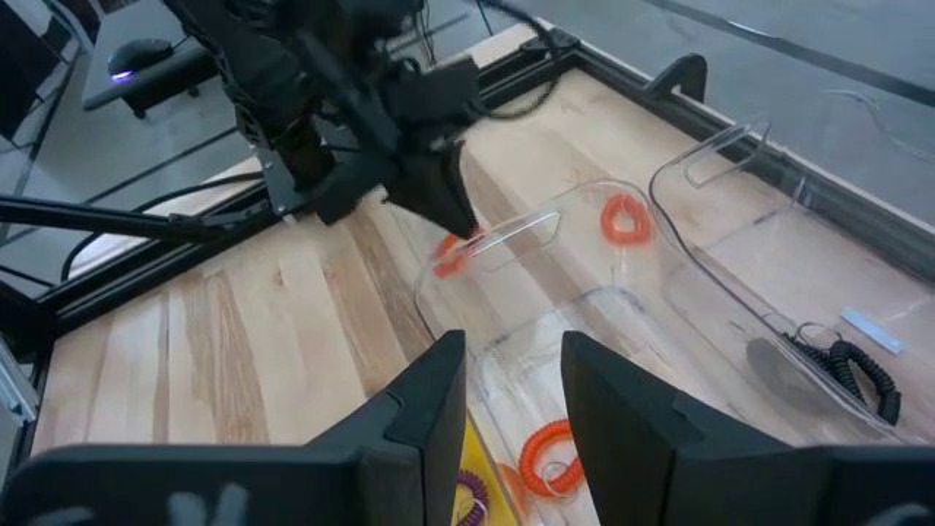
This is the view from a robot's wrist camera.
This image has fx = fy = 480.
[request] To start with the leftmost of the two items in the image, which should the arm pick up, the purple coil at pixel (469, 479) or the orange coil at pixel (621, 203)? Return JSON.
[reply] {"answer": "the purple coil"}
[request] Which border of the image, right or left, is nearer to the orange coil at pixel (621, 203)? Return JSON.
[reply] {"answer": "right"}
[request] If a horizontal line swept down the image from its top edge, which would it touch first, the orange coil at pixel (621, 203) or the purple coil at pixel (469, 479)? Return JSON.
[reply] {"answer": "the orange coil"}
